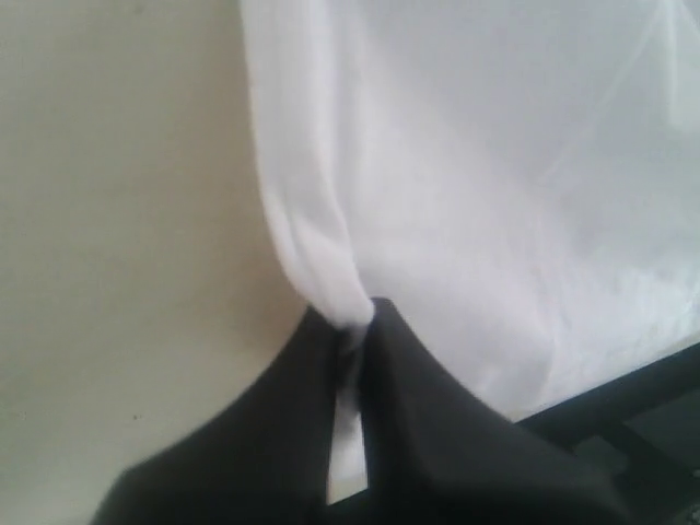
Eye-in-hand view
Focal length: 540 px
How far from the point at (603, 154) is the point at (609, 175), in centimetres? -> 0.9 centimetres
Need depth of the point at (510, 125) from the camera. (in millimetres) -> 155 millimetres
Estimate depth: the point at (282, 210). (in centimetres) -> 13.0 centimetres
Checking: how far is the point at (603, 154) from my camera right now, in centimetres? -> 17.6 centimetres
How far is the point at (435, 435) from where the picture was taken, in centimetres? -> 7.3 centimetres
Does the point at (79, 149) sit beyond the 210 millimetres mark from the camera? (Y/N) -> N
